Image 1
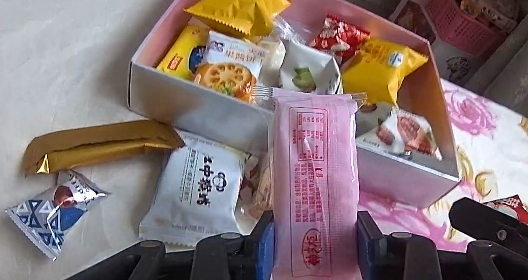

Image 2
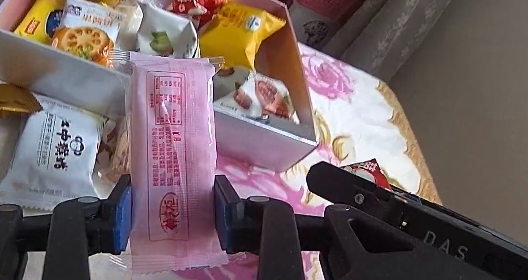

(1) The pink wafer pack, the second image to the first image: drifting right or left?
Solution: right
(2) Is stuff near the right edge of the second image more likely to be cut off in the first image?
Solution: yes
